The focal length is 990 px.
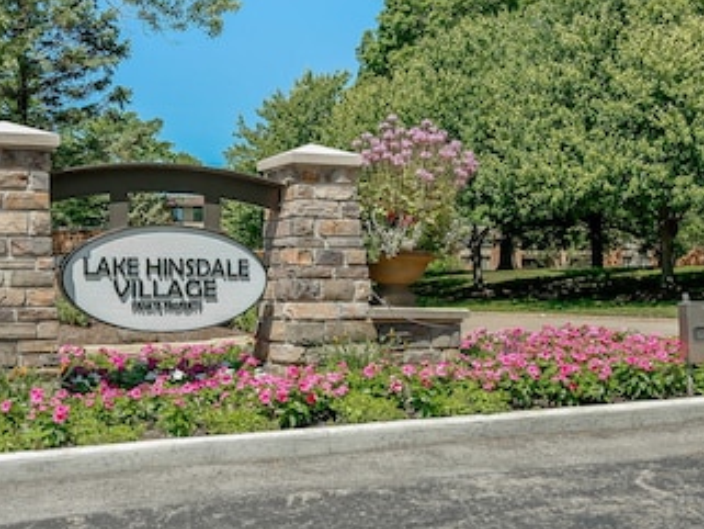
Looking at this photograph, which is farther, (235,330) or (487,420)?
(235,330)

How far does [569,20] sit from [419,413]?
27514 mm

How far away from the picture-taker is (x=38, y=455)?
6617 mm

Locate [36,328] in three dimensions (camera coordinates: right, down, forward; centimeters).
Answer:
(-271, 55, 839)

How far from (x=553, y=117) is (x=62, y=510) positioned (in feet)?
85.8

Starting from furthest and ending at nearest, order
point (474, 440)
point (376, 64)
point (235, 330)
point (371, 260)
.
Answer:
1. point (376, 64)
2. point (235, 330)
3. point (371, 260)
4. point (474, 440)

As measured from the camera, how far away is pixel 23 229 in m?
8.37

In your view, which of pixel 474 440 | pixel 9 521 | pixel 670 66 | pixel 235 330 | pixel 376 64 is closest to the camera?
pixel 9 521

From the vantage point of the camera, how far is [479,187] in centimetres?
3166

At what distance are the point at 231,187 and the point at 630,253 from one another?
211ft

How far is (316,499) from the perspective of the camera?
20.3 feet

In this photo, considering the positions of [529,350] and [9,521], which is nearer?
[9,521]

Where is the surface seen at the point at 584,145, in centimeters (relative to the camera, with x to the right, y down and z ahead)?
(658, -339, 2880)

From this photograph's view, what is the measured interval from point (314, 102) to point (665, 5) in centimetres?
1893

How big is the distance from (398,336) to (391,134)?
2.17 metres

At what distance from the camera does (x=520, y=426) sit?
8403mm

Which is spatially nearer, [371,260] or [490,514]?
[490,514]

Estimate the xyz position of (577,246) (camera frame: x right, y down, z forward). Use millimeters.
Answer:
(13058, -1077, 59267)

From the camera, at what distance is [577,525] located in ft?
18.7

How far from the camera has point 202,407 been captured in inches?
310

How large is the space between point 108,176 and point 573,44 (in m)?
24.2

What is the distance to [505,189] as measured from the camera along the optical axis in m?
31.0

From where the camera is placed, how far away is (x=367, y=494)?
20.6 feet
